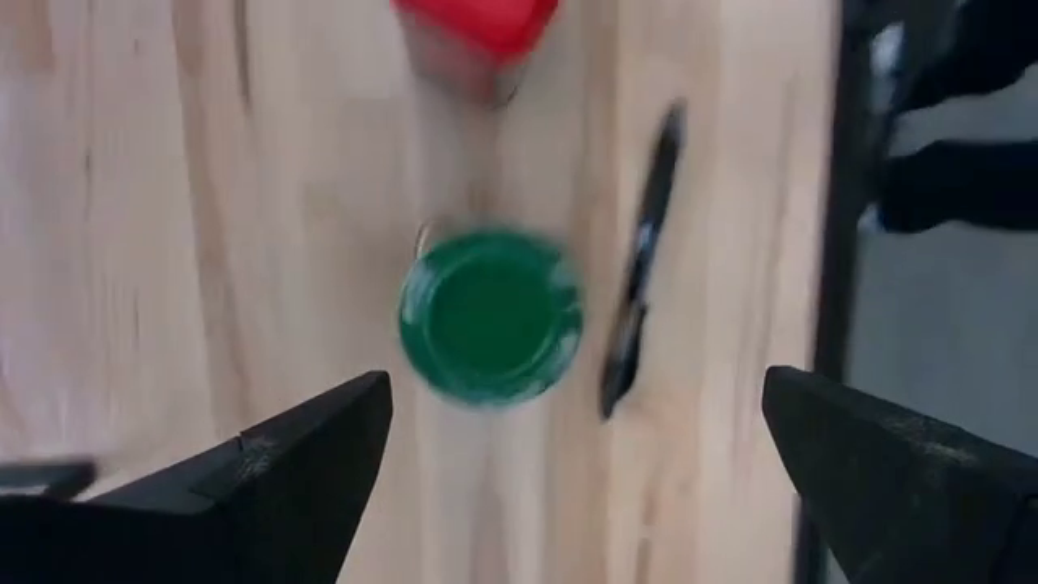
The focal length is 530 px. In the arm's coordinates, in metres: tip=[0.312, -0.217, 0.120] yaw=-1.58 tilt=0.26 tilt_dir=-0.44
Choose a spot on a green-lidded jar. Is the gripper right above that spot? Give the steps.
Green-lidded jar: at (490, 317)
Going straight down, the gripper lands at: (555, 365)
Offset right in the picture ~ -0.016 m
Offset up in the picture ~ 0.012 m
Picture right, in the arm's axes = (cos(yaw), sin(yaw)) = (cos(-1.58), sin(-1.58)) = (-0.009, -1.000)
Picture up, in the arm's axes = (-sin(yaw), cos(yaw)) = (1.000, -0.009)
Move = offset right * picture right + offset up * picture up = -0.016 * (-0.009, -1.000) + 0.012 * (1.000, -0.009) = (0.012, 0.016) m
Goal = tip + move = (0.312, -0.217) + (0.012, 0.016) = (0.324, -0.201) m
Length of the move = sqrt(0.012**2 + 0.016**2) = 0.02000 m
Lined up (within 0.02 m)? 0.02000 >= 0.02, so no
